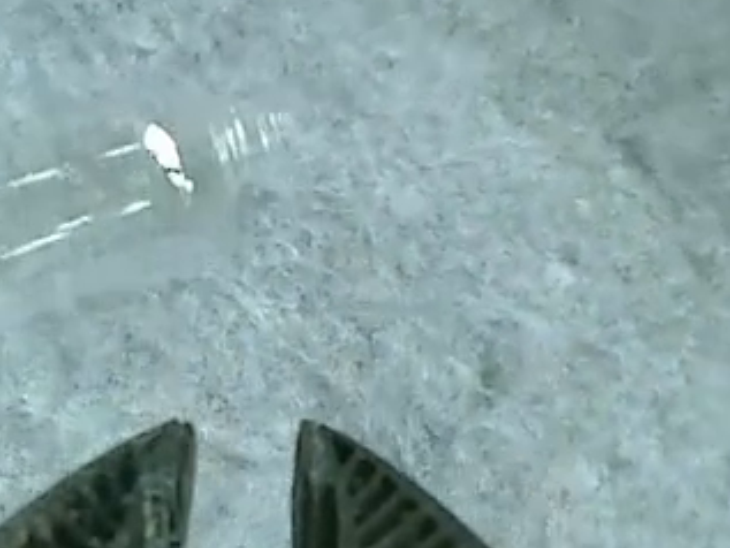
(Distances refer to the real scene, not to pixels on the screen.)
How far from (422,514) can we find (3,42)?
0.168 metres

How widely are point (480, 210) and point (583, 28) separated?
0.158ft

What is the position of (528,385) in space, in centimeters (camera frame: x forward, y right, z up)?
(24.5, 3.8, -2.6)

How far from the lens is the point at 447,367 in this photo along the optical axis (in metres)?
0.243

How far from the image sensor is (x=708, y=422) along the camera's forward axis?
250 mm

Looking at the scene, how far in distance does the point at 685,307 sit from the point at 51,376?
0.147 metres

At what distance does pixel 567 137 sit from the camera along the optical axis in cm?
24.5

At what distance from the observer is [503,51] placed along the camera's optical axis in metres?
0.242

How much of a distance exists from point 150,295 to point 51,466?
4.5cm

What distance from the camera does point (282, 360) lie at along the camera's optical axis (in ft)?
0.782

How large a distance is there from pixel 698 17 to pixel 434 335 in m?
0.096

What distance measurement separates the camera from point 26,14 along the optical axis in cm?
22.9

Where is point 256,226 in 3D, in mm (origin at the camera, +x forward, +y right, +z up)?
(237, -25, 11)

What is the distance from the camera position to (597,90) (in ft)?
0.804

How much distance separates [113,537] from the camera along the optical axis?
0.336ft

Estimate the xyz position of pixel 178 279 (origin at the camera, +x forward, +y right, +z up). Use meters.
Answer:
(0.235, -0.043, -0.001)

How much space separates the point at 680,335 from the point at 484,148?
0.063 m

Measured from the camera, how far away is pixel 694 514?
0.821ft
